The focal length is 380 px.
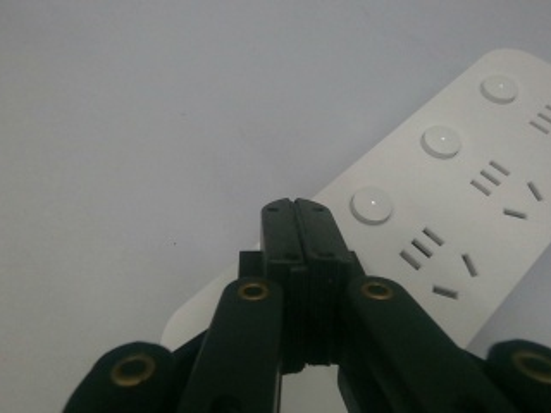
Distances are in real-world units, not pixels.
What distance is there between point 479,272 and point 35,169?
0.193 m

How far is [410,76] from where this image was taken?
215 mm

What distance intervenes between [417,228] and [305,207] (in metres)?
0.053

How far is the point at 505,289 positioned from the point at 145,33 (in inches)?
8.94

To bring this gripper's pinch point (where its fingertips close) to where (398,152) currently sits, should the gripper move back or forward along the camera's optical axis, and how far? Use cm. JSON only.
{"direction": "forward", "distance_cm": 3.6}

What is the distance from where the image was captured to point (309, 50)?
0.223 meters

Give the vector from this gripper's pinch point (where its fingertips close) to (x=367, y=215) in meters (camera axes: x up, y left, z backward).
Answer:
(0.003, -0.030, -0.020)

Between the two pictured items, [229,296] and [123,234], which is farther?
[123,234]

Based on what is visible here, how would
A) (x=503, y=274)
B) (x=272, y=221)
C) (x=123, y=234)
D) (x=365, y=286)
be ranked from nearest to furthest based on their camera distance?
1. (x=365, y=286)
2. (x=272, y=221)
3. (x=503, y=274)
4. (x=123, y=234)

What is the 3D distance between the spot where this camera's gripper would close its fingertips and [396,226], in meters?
0.045

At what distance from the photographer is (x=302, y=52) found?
22.1cm

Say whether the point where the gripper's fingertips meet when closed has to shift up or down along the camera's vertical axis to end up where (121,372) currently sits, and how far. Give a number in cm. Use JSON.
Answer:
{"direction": "down", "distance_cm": 1.8}

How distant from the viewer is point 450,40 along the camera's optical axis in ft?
0.760

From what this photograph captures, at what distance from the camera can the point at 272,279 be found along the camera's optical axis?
2.92 inches

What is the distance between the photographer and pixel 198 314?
4.40 inches

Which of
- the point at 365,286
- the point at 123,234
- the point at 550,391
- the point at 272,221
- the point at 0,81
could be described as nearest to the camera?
the point at 550,391

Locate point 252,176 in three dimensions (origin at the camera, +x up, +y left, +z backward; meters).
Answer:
(0.014, 0.011, -0.177)

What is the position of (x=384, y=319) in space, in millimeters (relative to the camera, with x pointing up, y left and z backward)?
(-18, -18, -62)

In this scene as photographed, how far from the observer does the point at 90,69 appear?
0.682 ft

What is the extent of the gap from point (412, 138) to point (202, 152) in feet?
0.314

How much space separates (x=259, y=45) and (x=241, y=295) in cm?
19.0

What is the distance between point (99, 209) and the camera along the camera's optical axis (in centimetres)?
16.5

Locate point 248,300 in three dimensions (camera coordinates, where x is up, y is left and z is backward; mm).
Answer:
(-17, 5, -68)

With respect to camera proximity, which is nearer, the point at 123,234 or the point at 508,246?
the point at 508,246

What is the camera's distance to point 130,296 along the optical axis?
0.482 feet

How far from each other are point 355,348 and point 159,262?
0.355 feet
